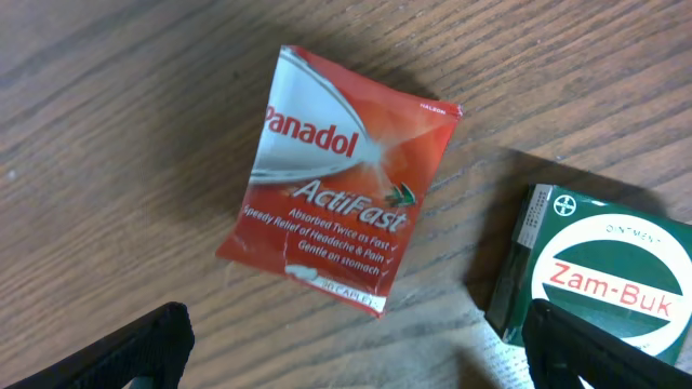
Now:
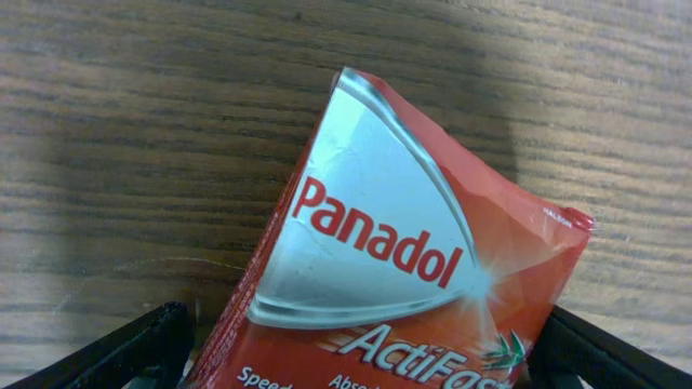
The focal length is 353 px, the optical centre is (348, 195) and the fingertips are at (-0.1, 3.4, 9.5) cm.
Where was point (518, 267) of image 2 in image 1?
[399, 141]
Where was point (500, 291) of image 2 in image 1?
[388, 157]
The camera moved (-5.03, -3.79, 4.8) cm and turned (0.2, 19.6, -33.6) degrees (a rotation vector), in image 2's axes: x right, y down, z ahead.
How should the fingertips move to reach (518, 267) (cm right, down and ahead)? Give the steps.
In image 1: (399, 141)
Lens distortion: small
With the camera's turn undone = (399, 141) rotated by (-0.2, -19.6, 33.6) degrees = (305, 145)
Disparity in x = 305 - 518 = -213 px
Pixels from centre = 305 - 348 = -43 px
Depth = (focal length × move right - pixels from centre × move ahead) / disparity = (353 × (-5.03) - (-43) × 4.8) / (-213) = (-1775.59 - (-206.4)) / (-213) = -1569.19 / (-213) = 7.4 cm
Right of the camera = (x - centre x) × depth / focal length = (518 - 348) × 7.4 / 353 = 3.6 cm
Down from the camera = (y - centre y) × depth / focal length = (267 - 195) × 7.4 / 353 = 1.5 cm
From the fingertips = (right, down, depth) - fingertips = (3.6, 1.5, 7.4) - (-0.1, 3.4, 9.5) = (3.7, -1.9, -2.1) cm
Between the fingers? no
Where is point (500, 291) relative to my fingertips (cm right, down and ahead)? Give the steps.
In image 1: (388, 157)
Lens distortion: small
With the camera's turn undone = (388, 157) rotated by (-0.2, -19.6, 33.6) degrees = (287, 152)
Disparity in x = 287 - 500 = -213 px
Pixels from centre = 287 - 348 = -61 px
Depth = (focal length × move right - pixels from centre × move ahead) / disparity = (353 × (-5.03) - (-61) × 4.8) / (-213) = (-1775.59 - (-292.8)) / (-213) = -1482.79 / (-213) = 7.0 cm
Right of the camera = (x - centre x) × depth / focal length = (500 - 348) × 7.0 / 353 = 3.0 cm
Down from the camera = (y - centre y) × depth / focal length = (291 - 195) × 7.0 / 353 = 1.9 cm
From the fingertips = (right, down, depth) - fingertips = (3.0, 1.9, 7.0) - (-0.1, 3.4, 9.5) = (3.1, -1.5, -2.5) cm
Between the fingers? no
